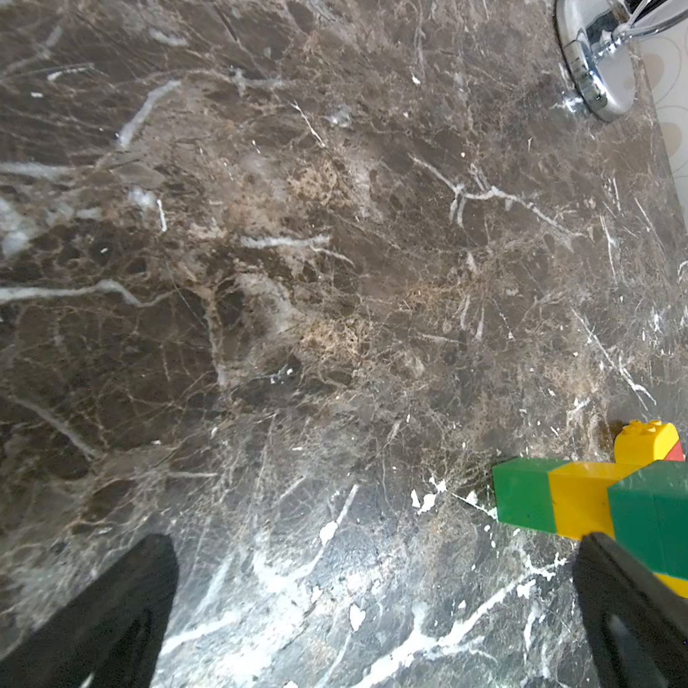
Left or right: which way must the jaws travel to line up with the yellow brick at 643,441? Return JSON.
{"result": "right"}
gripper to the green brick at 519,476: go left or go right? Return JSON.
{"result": "right"}
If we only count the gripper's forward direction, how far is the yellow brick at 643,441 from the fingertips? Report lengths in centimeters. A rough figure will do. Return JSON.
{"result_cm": 20}
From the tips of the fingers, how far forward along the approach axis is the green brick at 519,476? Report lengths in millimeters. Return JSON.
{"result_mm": 108}
